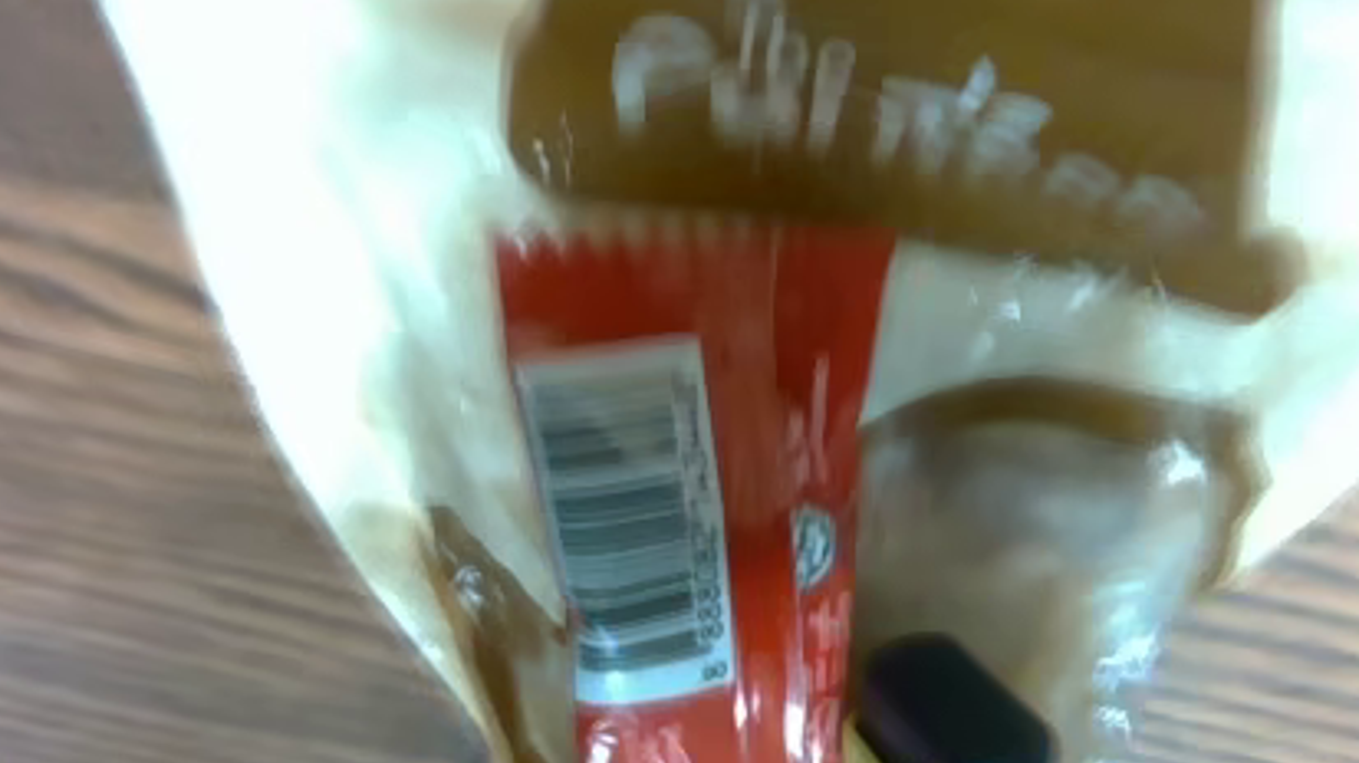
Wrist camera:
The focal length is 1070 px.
> Would 'it's to the right of the packet at (x=853, y=274)' be a correct hint for locating the barcode label at (x=613, y=402) in this photo? Return JSON.
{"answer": "no"}
> Is the list [the barcode label at (x=613, y=402), the packet at (x=853, y=274)] already sorted by image x from smallest to largest, with x growing rightward? Return JSON.
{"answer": "yes"}
> Sliding a ruler held flat across the picture from its top edge downward, which of the packet at (x=853, y=274) or the barcode label at (x=613, y=402) does the ruler reach first? Return JSON.
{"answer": "the packet"}
> If the picture loses rows of pixels from its bottom, does the packet at (x=853, y=274) outlast the barcode label at (x=613, y=402)? Return JSON.
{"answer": "yes"}
